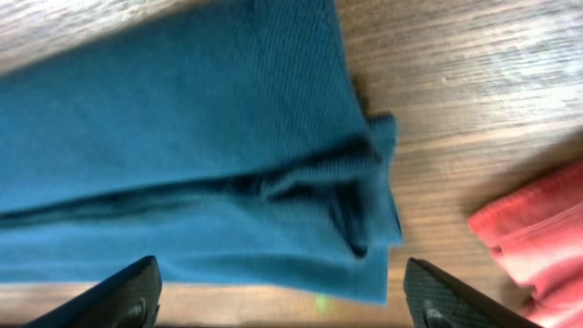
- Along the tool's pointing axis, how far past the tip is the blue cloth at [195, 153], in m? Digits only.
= 0.031
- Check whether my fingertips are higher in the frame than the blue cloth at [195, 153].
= no
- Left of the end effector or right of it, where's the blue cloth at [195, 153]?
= left
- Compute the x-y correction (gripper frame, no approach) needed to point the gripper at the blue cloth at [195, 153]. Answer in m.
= 0.035 left; 0.028 up
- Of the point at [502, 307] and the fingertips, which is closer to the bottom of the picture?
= the point at [502, 307]
